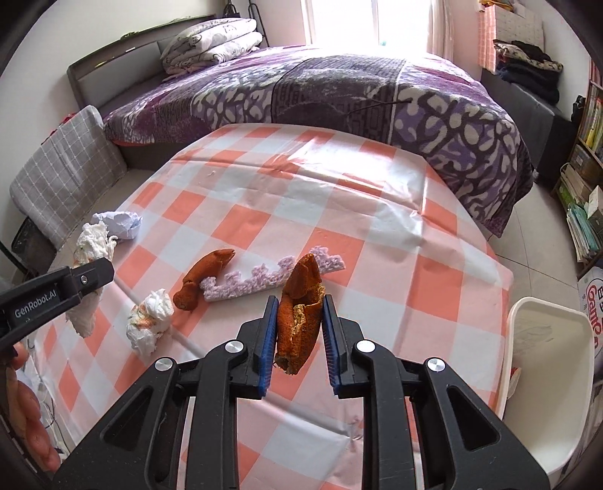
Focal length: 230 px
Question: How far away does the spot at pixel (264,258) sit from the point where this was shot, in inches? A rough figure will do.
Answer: 9 in

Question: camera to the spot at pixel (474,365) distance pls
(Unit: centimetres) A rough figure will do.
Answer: 14 cm

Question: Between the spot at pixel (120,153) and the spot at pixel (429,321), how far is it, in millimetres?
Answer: 1501 mm

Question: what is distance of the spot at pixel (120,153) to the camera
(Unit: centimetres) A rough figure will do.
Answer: 94 cm

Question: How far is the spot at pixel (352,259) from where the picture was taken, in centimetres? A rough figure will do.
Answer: 23 cm

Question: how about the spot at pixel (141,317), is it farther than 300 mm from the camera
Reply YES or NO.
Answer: NO

